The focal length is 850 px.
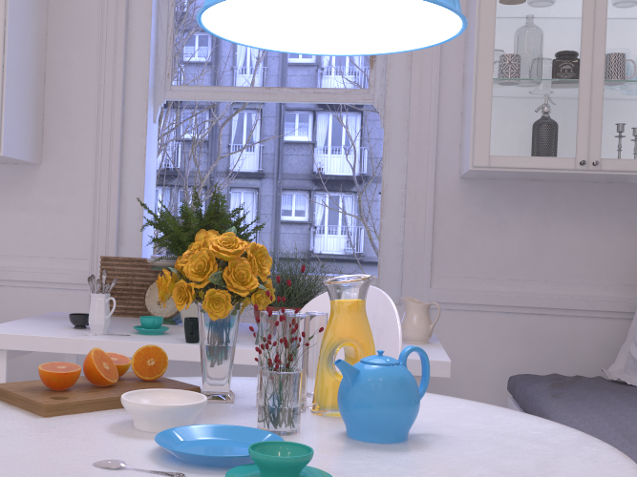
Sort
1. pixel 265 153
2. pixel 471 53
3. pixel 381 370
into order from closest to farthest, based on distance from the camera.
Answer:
1. pixel 381 370
2. pixel 471 53
3. pixel 265 153

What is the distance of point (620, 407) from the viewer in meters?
2.66

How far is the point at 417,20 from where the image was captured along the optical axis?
1.97 metres

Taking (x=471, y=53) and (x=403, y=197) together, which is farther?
(x=403, y=197)

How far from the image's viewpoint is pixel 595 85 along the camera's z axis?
309cm

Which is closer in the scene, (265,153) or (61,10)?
(61,10)

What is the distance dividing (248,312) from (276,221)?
3.40 metres

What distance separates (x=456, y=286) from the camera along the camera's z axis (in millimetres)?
3509

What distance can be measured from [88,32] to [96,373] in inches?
94.7

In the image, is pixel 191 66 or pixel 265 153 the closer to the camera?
pixel 191 66

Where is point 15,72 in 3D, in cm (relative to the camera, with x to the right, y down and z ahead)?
(-122, -67, 335)

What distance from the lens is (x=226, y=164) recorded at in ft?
22.8

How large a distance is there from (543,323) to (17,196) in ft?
7.55

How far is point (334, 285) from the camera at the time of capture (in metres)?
1.59

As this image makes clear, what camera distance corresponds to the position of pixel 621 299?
3450mm

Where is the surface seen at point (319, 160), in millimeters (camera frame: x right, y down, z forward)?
(5, -633, 6909)

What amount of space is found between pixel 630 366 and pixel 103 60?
2452 mm

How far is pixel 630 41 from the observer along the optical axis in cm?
309

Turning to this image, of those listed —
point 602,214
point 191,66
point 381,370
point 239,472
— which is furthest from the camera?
point 191,66

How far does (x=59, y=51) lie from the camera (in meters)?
3.64

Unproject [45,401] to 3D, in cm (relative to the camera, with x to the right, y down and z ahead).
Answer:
(-48, 29, 147)

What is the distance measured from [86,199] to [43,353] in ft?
2.30

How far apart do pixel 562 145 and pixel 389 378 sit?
1.94 m
